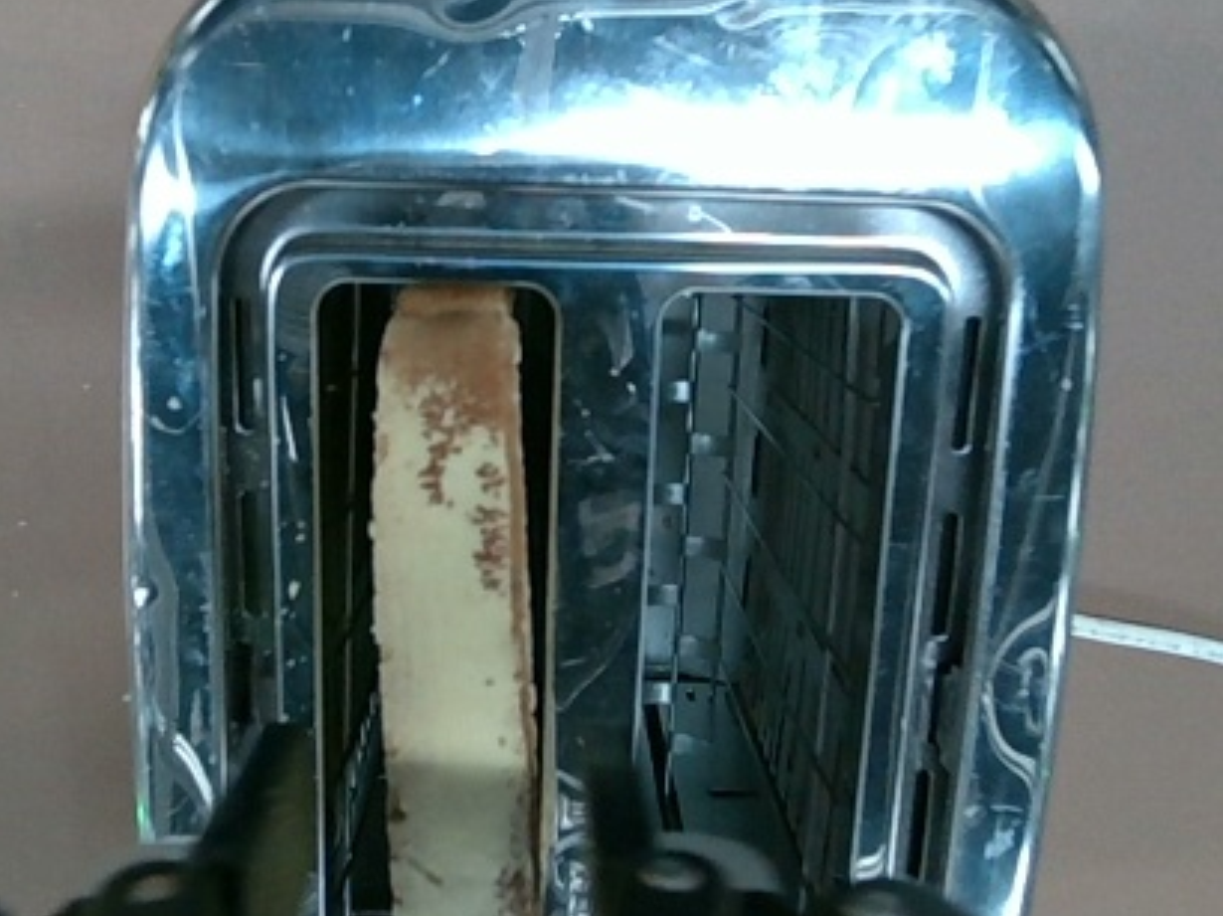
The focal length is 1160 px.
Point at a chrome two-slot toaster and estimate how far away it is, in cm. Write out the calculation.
Pixel: (765, 156)
Opposite edges: (129, 481), (1081, 481)
Apparent size = 1081 - 129 = 952 px
Physical size: about 14.9 cm
Depth = focal length * physical size / apparent size = 1160 * 14.9 / 952 = 18.2 cm
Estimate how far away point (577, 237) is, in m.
0.169
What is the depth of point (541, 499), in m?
0.181
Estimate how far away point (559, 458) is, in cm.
17.8
